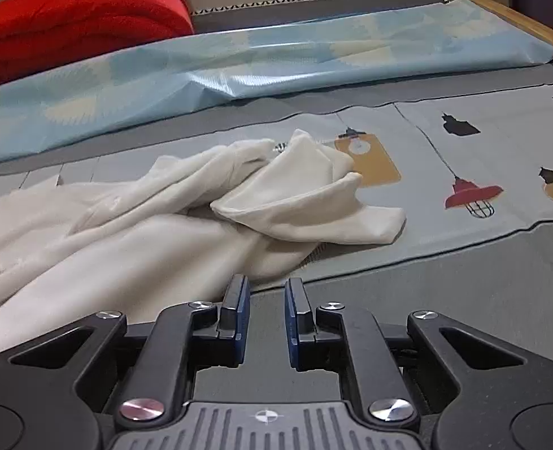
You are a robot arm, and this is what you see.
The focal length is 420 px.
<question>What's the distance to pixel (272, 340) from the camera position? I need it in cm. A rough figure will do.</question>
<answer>Somewhere near 35 centimetres.</answer>
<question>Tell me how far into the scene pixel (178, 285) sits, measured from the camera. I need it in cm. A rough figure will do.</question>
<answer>That's 39 centimetres.</answer>
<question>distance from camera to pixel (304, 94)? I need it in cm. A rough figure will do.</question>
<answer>I'd estimate 70 centimetres.</answer>
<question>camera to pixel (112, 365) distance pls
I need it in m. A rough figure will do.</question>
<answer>It's about 0.08 metres away.</answer>
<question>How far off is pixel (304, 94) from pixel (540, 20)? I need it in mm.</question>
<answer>Best guess: 924 millimetres.</answer>
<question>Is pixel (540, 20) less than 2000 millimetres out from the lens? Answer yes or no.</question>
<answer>yes</answer>
